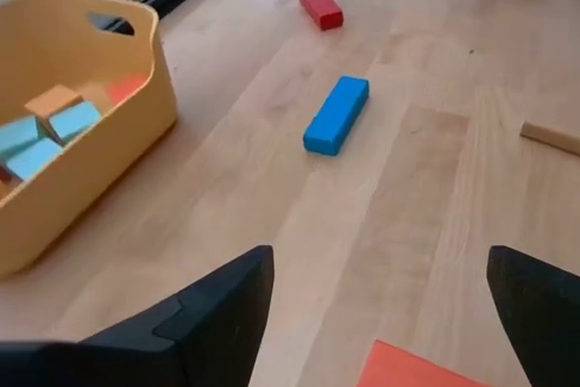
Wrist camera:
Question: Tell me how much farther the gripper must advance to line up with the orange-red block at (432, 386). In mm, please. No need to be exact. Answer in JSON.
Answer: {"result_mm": 24}

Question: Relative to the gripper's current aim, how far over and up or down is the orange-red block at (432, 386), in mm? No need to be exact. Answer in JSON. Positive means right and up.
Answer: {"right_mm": 26, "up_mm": -68}

